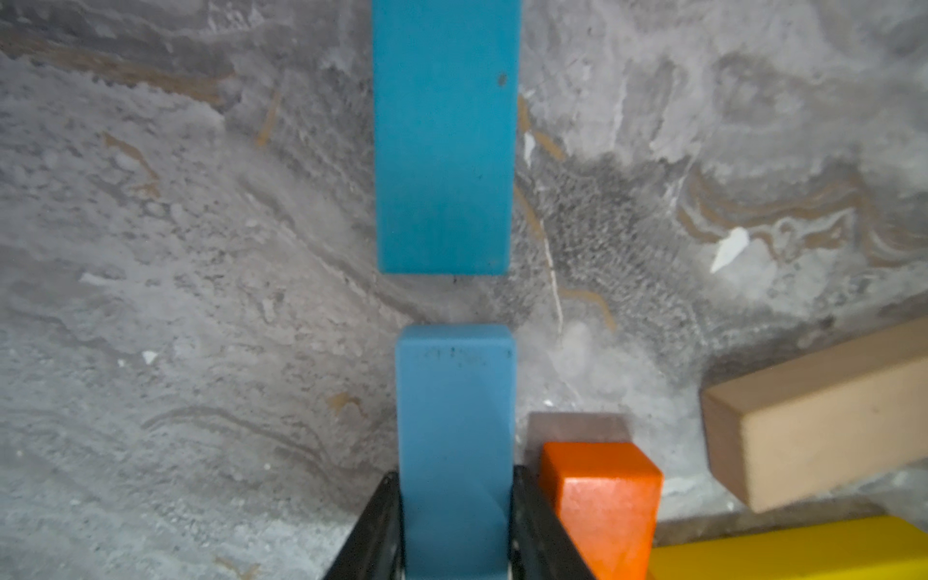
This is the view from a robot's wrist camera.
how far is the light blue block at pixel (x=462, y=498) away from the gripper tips 0.6 in.
